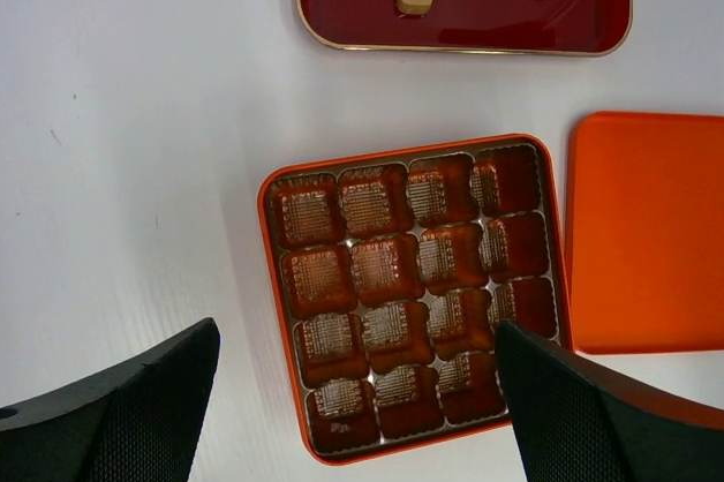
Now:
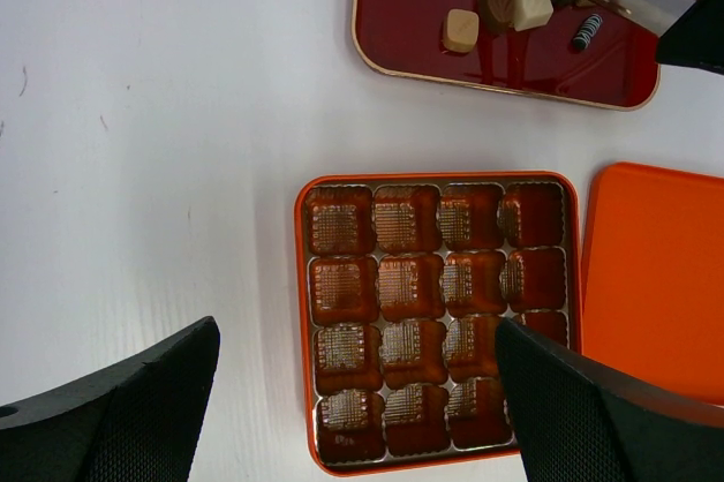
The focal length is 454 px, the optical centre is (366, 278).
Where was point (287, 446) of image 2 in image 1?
[286, 438]
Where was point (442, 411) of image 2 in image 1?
[433, 389]
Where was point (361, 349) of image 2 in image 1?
[348, 335]
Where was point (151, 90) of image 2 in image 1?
[99, 97]
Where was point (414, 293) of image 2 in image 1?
[395, 273]
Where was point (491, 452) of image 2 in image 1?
[486, 425]
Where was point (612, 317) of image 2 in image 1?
[603, 274]
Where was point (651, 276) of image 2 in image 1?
[641, 226]
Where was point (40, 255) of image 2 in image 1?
[14, 279]
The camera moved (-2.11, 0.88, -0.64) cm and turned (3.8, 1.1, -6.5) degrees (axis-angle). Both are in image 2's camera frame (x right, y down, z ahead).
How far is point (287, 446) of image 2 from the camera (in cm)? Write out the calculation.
In image 1: (286, 438)
Lens distortion: small
Corrected for the turn = (286, 438) rotated by (-3.8, -1.1, 6.5) degrees = (255, 462)
Shift in x = 255 − 287 = -32 px
Pixels from centre = 255 − 366 = -111 px
Depth = (focal length × move right − pixels from centre × move ahead) ÷ shift = (454 × (-2.11) − (-111) × (-0.64)) ÷ (-32) = (-957.94 − 71.04) ÷ (-32) = -1028.98 ÷ (-32) = 32.2 cm
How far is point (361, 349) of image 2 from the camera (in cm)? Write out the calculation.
In image 1: (348, 335)
Lens distortion: small
Corrected for the turn = (348, 335) rotated by (-3.8, -1.1, 6.5) degrees = (331, 363)
Shift in x = 331 − 361 = -30 px
Pixels from centre = 331 − 366 = -35 px
Depth = (focal length × move right − pixels from centre × move ahead) ÷ shift = (454 × (-2.11) − (-35) × (-0.64)) ÷ (-30) = (-957.94 − 22.4) ÷ (-30) = -980.34 ÷ (-30) = 32.7 cm
